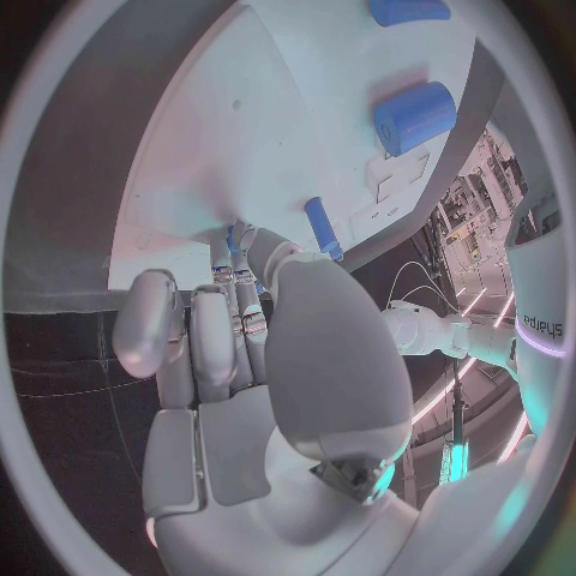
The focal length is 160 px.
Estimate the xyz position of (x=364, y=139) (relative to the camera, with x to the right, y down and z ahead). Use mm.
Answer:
(66, -96, 101)

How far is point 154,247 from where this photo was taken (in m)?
0.118

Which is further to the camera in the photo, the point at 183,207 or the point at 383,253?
the point at 383,253

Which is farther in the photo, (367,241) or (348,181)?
(367,241)

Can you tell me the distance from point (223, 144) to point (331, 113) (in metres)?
0.069

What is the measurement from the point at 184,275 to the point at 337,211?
20.0 centimetres

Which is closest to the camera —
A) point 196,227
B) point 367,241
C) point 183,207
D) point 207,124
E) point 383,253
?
point 207,124

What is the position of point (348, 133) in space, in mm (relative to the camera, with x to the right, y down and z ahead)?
(49, -91, 94)

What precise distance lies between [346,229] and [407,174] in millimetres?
120

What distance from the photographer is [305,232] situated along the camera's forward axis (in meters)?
0.203

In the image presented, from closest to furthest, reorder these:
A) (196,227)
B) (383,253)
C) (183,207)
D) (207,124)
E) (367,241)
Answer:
(207,124) → (183,207) → (196,227) → (367,241) → (383,253)

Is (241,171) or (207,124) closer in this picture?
(207,124)

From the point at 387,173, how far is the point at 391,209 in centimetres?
14.1

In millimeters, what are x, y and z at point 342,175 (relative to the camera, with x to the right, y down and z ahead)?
(57, -84, 133)

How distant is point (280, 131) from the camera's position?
0.080 meters

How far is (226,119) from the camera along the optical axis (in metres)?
0.061

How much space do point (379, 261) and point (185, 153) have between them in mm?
816

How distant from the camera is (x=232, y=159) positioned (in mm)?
81

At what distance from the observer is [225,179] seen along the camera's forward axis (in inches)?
3.58

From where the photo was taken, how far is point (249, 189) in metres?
0.107

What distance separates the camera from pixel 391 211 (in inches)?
9.25

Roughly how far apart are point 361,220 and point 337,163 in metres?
0.129

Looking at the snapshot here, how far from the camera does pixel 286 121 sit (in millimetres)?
76
